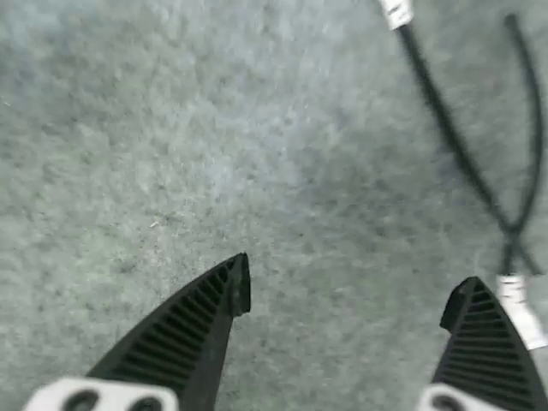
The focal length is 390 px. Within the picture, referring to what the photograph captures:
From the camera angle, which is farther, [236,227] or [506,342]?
[236,227]

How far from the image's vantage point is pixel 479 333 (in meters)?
0.09

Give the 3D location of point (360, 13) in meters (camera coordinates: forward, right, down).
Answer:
(0.166, 0.038, -0.080)

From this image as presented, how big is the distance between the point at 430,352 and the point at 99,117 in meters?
0.20

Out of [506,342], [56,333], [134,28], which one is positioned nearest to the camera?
[506,342]

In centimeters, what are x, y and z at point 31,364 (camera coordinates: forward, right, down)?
(19.0, -11.7, 8.0)

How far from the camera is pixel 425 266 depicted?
194mm

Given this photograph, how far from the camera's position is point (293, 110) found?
6.76 inches

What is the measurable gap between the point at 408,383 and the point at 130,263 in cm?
15.6

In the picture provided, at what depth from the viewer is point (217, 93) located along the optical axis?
16.7 cm

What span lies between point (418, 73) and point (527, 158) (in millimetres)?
70

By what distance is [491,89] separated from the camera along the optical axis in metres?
0.18

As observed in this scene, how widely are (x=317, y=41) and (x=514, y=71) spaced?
0.303 ft

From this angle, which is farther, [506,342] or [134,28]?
[134,28]

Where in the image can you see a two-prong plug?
(396, 11)

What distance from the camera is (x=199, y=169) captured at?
0.17 metres

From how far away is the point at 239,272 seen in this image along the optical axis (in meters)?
0.12

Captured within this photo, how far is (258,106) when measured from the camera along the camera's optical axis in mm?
170
